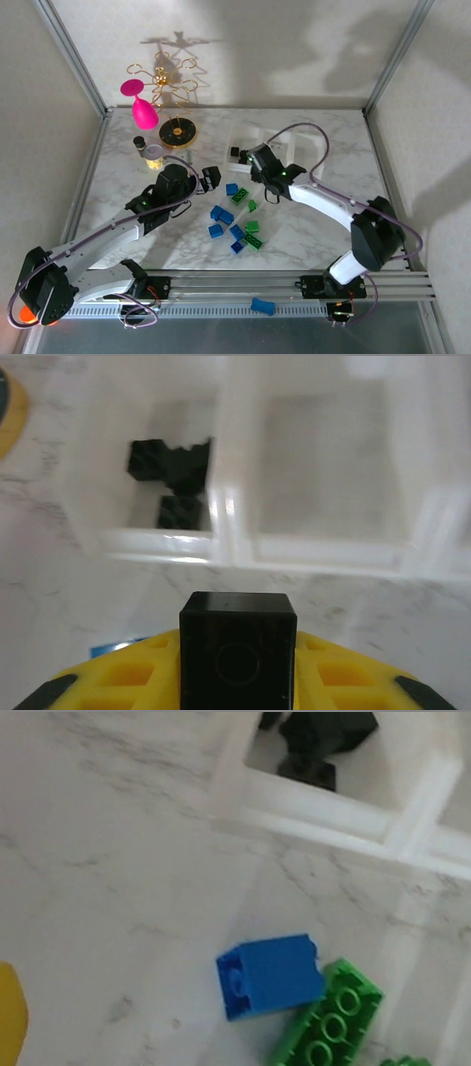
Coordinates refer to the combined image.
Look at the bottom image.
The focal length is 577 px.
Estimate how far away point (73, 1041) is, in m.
0.243
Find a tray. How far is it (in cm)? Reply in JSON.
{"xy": [426, 797], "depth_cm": 32.6}
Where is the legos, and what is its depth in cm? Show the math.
Location: (327, 1033)
Endpoints: (296, 1015), (359, 1046)
Size in pixels = sqrt((359 - 296)^2 + (1046 - 1015)^2) = 70 px
Actual size: about 3.6 cm
Distance from the camera = focal length * actual size / size in pixels = 577 * 3.6 / 70 = 29.7 cm
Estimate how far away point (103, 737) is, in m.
0.311
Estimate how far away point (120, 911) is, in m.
0.276
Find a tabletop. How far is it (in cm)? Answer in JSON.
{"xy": [15, 790], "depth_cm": 27.6}
